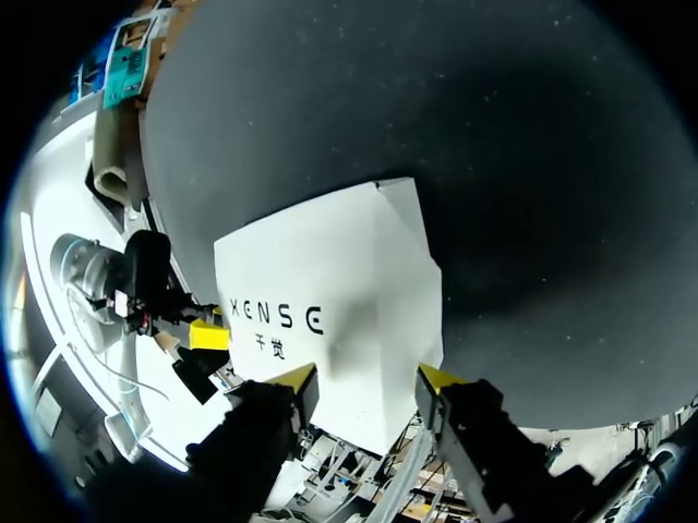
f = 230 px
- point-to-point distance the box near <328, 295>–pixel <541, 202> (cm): 12.2
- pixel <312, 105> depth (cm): 11.8
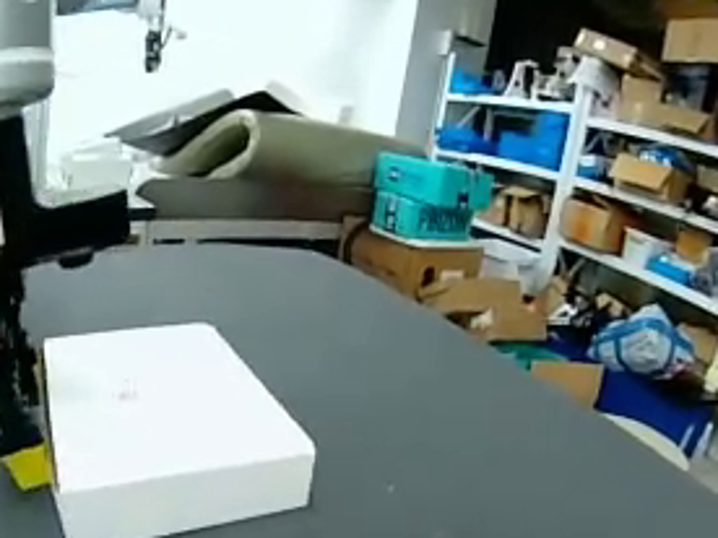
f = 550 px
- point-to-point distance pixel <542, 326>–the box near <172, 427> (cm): 205.1
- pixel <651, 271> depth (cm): 252.4
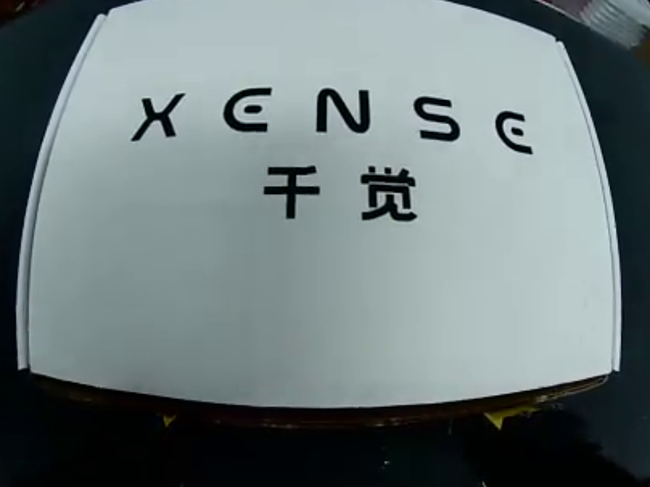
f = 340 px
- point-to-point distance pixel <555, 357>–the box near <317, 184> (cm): 7.5
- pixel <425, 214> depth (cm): 7.5
